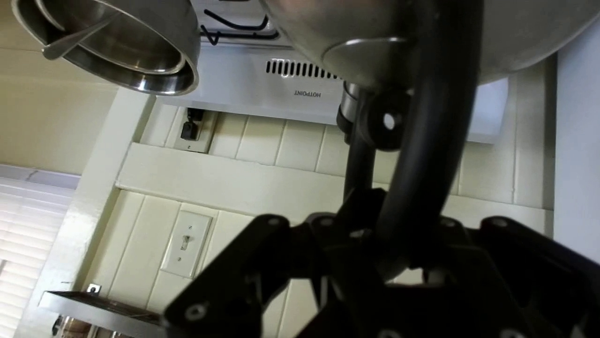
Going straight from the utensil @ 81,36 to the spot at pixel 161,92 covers 12.0 centimeters.
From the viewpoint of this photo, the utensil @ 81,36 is 46.6 centimeters away.
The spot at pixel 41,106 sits 97.1 centimeters from the camera.
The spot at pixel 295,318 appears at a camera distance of 11.4 centimeters.
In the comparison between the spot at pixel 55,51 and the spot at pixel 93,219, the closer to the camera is the spot at pixel 55,51.
